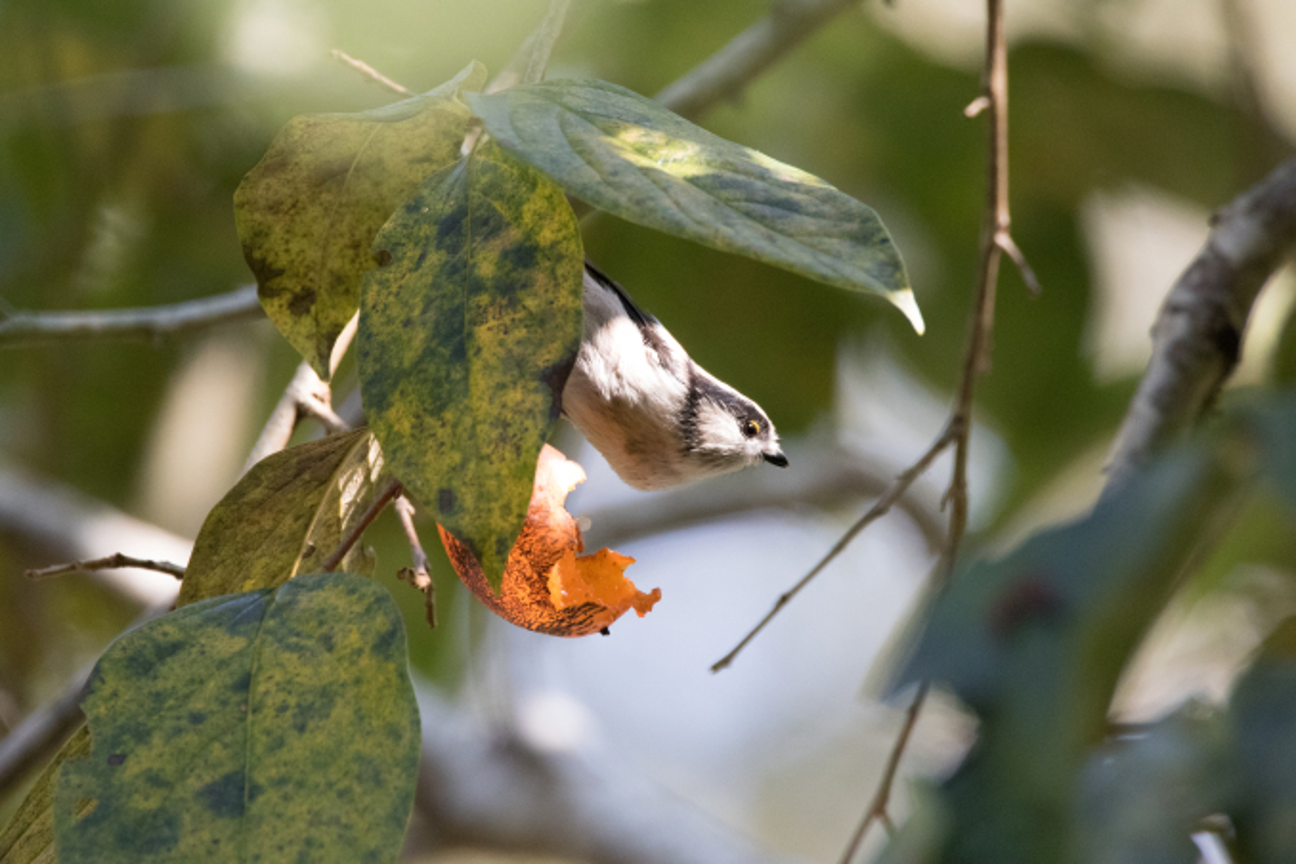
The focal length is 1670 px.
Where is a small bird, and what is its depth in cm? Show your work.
Position in the image: (656, 400)
Edges: (585, 333), (738, 469)
Span in the image = √((738 - 585)² + (469 - 333)²) = 205 px
Real span ≈ 4.1 cm
Depth = focal length × real span / span in the image = 1670 × 4.1 / 205 = 33.4 cm
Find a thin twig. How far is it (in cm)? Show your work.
Position in the image: (845, 540)
Edges: (713, 671), (950, 434)
Span in the image = √((950 - 713)² + (671 - 434)²) = 335 px
Real span ≈ 7.5 cm
Depth = focal length × real span / span in the image = 1670 × 7.5 / 335 = 37.4 cm
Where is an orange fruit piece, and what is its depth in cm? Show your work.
Position in the image: (555, 566)
Edges: (522, 528), (606, 627)
Span in the image = √((606 - 522)² + (627 - 528)²) = 130 px
Real span ≈ 2.4 cm
Depth = focal length × real span / span in the image = 1670 × 2.4 / 130 = 30.8 cm
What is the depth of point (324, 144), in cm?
26.9
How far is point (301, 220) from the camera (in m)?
0.274
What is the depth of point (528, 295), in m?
0.248
